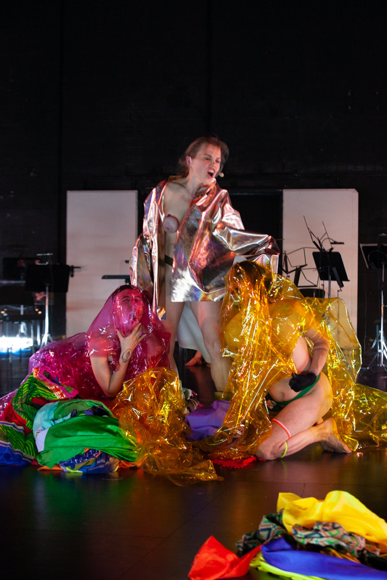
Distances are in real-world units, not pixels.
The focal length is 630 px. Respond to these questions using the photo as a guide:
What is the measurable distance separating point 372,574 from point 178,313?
2002 millimetres

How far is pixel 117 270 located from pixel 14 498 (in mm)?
5995

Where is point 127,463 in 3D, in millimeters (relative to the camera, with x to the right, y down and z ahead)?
(-234, 621, 2250)

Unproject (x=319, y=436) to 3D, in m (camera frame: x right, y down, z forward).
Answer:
(0.49, 0.57, 2.47)

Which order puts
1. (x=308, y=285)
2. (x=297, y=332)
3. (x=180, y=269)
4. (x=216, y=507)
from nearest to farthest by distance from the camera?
(x=216, y=507), (x=297, y=332), (x=180, y=269), (x=308, y=285)

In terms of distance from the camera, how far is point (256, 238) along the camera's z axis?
303cm

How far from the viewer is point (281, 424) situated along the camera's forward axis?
2.37m

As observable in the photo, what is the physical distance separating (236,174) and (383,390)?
14.4 ft

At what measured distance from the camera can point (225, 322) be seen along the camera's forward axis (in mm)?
2520

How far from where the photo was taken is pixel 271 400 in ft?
8.45

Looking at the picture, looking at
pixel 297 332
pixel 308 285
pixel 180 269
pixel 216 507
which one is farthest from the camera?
pixel 308 285

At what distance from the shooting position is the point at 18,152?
323 inches

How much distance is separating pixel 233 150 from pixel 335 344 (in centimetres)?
558

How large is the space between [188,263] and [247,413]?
947 millimetres

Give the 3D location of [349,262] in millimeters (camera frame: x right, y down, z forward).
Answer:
(1836, -328, 7445)

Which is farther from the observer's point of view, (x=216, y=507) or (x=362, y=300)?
(x=362, y=300)

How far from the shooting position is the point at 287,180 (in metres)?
7.73

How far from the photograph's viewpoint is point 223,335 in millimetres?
2494

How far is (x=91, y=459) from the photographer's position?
2.18 meters

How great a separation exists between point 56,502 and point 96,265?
241 inches

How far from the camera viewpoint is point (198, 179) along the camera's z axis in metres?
3.10

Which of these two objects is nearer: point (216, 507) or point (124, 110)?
point (216, 507)

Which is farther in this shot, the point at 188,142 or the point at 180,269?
the point at 188,142
